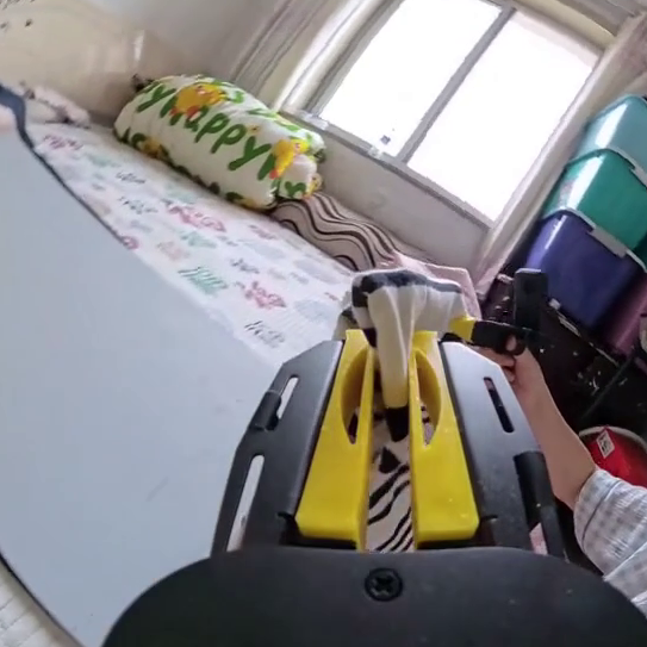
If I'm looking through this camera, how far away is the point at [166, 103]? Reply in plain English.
136.7 centimetres, roughly.
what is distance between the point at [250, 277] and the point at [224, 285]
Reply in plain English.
The distance is about 12.0 centimetres.
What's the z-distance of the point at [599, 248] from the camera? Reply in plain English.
The camera is 95.6 centimetres from the point at [599, 248].
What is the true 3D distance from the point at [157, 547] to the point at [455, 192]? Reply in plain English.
roughly 209.1 centimetres
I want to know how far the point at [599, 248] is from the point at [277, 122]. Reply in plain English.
Roughly 155.7 centimetres in a straight line.
